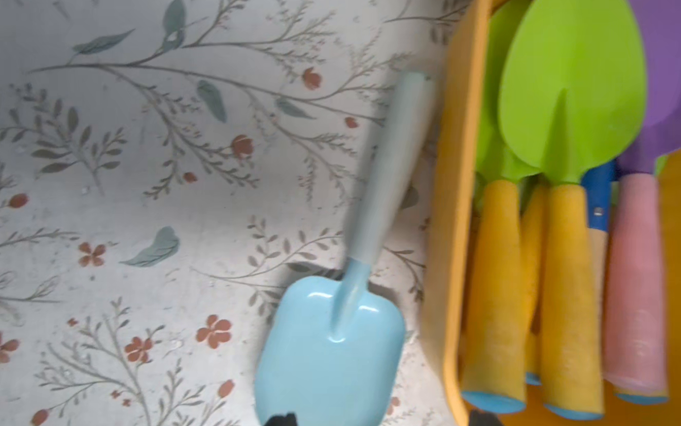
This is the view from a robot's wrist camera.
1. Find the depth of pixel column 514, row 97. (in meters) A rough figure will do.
About 0.18 m.
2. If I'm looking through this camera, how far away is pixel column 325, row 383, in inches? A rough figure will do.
About 7 in.
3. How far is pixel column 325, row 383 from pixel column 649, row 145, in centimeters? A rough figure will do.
About 22 cm.
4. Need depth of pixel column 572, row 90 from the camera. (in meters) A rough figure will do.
About 0.18 m.
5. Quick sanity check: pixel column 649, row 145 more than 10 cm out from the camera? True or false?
True.
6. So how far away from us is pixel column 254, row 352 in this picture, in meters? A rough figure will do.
About 0.19 m.
